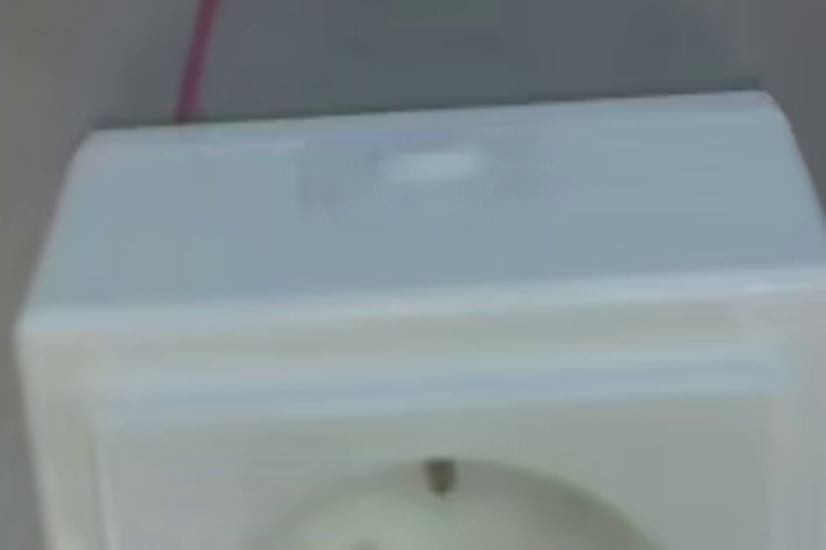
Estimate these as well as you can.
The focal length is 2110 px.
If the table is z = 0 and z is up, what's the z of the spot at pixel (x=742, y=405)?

2.0in.

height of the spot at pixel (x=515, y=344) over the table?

1.9in.

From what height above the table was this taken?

7.3in.

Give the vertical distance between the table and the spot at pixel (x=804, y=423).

1.9in.

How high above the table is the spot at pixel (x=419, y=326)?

1.9in.

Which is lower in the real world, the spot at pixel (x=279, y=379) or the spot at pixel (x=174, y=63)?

The spot at pixel (x=174, y=63).

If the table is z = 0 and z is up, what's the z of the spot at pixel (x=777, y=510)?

2.0in.

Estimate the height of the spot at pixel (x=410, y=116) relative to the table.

0.0in.

